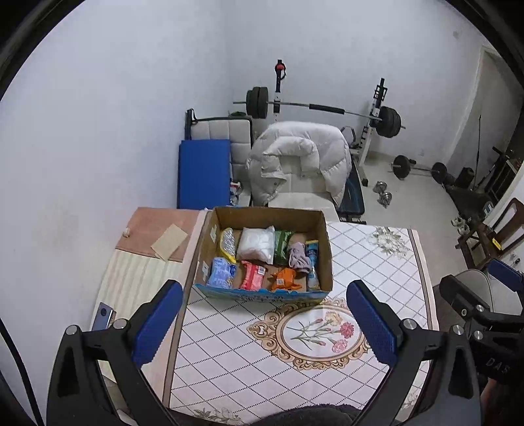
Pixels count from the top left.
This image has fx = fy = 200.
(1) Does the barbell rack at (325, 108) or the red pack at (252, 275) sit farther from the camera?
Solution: barbell rack
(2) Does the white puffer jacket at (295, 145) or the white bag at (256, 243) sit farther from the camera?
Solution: white puffer jacket
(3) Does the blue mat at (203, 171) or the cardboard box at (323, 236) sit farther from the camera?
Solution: blue mat
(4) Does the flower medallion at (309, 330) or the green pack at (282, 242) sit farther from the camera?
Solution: green pack
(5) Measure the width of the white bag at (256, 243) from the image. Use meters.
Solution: 0.104
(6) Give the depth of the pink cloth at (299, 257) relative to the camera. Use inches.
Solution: 21.5
